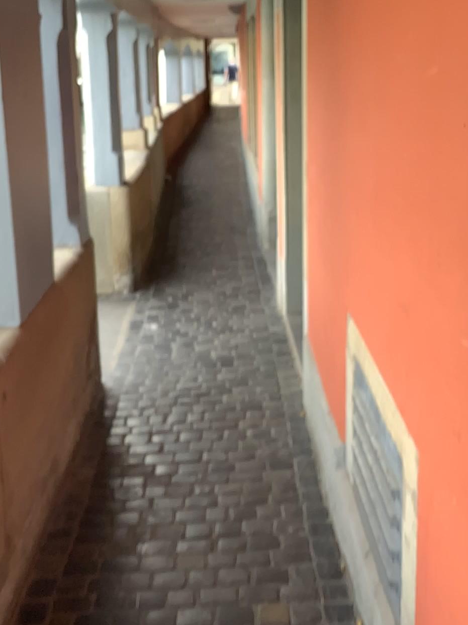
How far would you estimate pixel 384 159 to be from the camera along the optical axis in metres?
1.85

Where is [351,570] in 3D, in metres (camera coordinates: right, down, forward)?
(0.34, 0.74, 2.37)

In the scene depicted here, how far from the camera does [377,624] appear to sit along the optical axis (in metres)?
2.16

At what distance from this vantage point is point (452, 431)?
137 centimetres

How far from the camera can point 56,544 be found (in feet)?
8.86

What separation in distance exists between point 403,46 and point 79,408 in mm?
2265

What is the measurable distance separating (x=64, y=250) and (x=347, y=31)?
1.67m

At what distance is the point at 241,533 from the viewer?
2.71 meters

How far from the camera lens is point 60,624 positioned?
2312 millimetres

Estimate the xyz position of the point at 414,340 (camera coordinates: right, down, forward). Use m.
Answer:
(0.37, 0.06, 1.65)

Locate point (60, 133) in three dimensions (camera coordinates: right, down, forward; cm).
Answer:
(-73, -75, 335)

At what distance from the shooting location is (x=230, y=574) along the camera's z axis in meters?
2.49

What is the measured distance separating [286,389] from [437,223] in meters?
2.52

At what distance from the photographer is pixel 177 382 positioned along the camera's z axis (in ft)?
13.2

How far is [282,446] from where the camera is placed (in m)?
3.31

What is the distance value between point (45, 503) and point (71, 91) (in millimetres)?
1693
